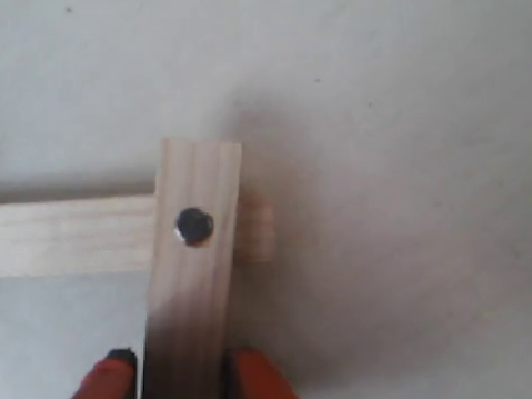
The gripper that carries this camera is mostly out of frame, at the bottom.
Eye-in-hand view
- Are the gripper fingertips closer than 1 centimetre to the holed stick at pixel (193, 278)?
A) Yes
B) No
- B
